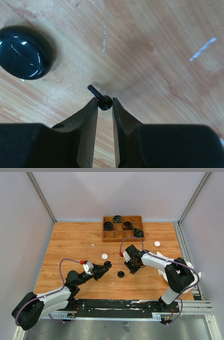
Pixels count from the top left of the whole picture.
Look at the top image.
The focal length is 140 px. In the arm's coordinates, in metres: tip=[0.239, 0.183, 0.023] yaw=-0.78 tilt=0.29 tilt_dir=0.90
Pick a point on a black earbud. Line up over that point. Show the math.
Black earbud: pixel (101, 97)
Spot straight below the gripper: (105, 100)
Gap right in the picture ≈ -0.004 m
Gap up in the picture ≈ 0.006 m
Picture right, in the arm's axes = (cos(yaw), sin(yaw)) = (cos(-0.78), sin(-0.78)) = (0.711, -0.703)
Picture up, in the arm's axes = (-sin(yaw), cos(yaw)) = (0.703, 0.711)
Move = gap right × picture right + gap up × picture up = -0.004 × (0.711, -0.703) + 0.006 × (0.703, 0.711) = (0.001, 0.007) m
Goal = tip + move = (0.239, 0.183) + (0.001, 0.007) = (0.240, 0.190) m
Length of the move = √(0.001² + 0.007²) = 0.007 m
Already lined up (within 0.02 m)? 0.007 < 0.02, so yes
